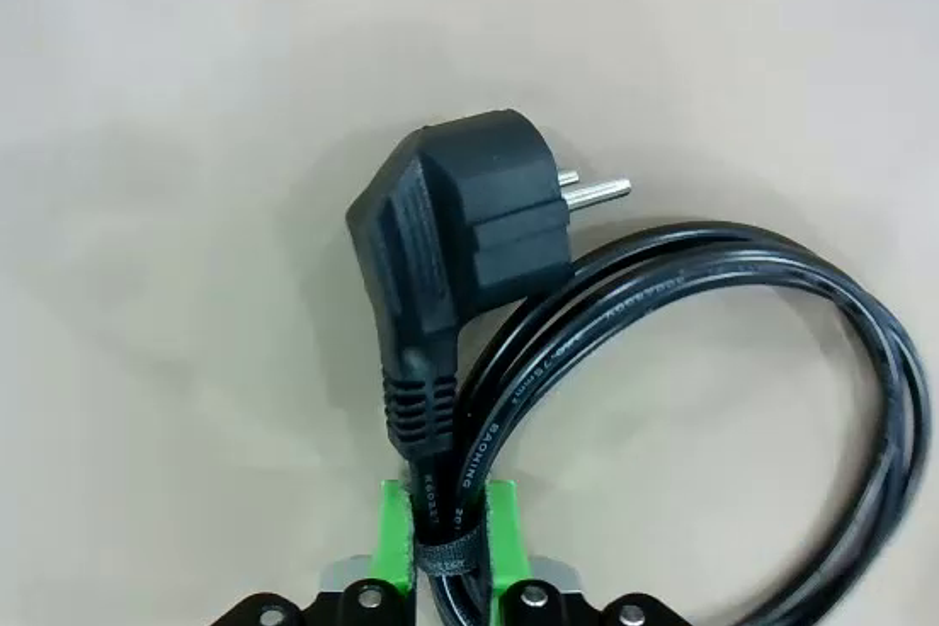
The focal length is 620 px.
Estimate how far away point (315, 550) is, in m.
0.174
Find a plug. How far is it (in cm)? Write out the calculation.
Pixel: (456, 221)
Opposite edges: (350, 206), (496, 306)
Apparent span = sqrt((496 - 350)**2 + (306 - 206)**2) = 177 px
Actual span ~ 3.4 cm
Distance = focal length * actual span / apparent span = 620 * 3.4 / 177 = 11.9 cm
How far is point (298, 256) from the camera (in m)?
0.144
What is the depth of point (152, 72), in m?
0.128
